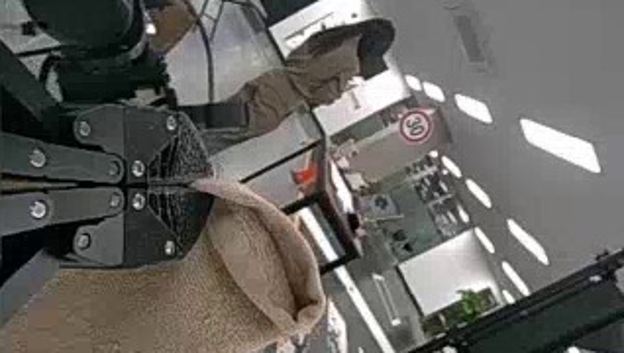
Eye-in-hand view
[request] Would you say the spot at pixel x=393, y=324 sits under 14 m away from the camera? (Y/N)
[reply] Y
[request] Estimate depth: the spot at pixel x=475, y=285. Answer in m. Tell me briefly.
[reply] I'd estimate 8.87 m.
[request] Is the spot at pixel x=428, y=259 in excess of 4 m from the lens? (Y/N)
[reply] Y
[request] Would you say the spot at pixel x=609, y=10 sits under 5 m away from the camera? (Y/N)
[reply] Y
